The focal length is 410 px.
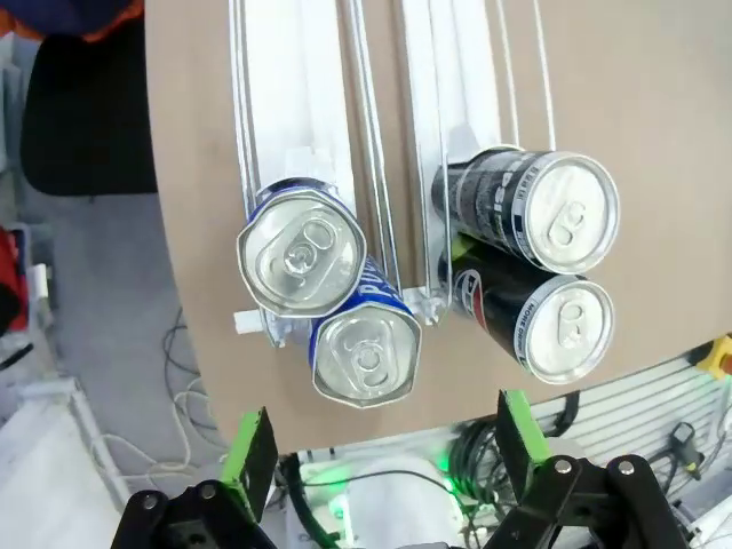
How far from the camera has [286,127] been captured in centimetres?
27.4

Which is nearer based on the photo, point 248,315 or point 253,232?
point 253,232

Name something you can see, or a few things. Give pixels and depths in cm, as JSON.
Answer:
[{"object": "cans", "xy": [300, 249], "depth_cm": 16.1}]

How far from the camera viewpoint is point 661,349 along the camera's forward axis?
0.39 metres

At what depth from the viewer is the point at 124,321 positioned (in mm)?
1176

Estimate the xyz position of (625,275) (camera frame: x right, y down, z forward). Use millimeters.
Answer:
(253, -6, 354)

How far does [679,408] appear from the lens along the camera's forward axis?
0.61 m

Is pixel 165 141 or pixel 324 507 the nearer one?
pixel 165 141

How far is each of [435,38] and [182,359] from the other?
123.5cm

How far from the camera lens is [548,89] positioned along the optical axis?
0.29 m

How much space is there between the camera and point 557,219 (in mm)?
168

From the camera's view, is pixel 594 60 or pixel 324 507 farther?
pixel 324 507

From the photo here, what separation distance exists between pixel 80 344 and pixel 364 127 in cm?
135.6

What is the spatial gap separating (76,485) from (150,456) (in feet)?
1.05

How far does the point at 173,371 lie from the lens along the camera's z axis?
1235 mm

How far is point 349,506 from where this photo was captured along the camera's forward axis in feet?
1.60

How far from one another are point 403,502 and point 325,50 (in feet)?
1.59

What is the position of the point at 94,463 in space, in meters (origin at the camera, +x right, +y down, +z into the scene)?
(-1.024, 0.687, 1.217)
